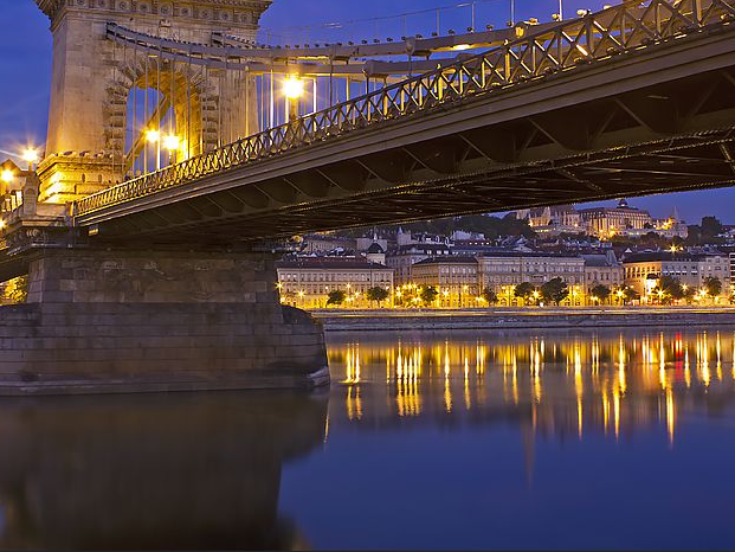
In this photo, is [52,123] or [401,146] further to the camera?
[52,123]

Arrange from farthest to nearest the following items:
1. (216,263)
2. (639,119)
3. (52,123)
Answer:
1. (52,123)
2. (216,263)
3. (639,119)

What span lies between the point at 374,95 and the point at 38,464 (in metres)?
10.7

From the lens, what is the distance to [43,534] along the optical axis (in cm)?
1587

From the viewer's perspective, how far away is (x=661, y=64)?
43.6 feet

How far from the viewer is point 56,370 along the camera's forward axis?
32.2 metres

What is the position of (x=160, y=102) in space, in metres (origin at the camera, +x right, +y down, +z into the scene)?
(-8.76, -7.34, 41.99)

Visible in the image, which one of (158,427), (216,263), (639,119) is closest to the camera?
(639,119)

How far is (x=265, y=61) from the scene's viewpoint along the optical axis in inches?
1293

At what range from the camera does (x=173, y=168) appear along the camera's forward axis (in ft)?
94.6

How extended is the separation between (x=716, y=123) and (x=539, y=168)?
4488 millimetres

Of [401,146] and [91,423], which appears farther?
[91,423]

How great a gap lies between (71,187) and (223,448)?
19134 millimetres

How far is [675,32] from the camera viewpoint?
13060 millimetres

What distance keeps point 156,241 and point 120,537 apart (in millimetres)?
19588

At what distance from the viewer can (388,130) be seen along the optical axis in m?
19.4

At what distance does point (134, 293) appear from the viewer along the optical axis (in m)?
34.5

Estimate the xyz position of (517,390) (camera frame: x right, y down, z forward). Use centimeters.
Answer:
(581, 441, 3941)

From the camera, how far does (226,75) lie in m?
41.2

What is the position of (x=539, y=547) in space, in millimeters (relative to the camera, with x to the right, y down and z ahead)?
(2568, 4071, 15357)

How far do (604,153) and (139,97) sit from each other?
35.1 metres

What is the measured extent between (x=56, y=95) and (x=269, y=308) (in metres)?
14.2

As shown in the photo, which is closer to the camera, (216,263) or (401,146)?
(401,146)
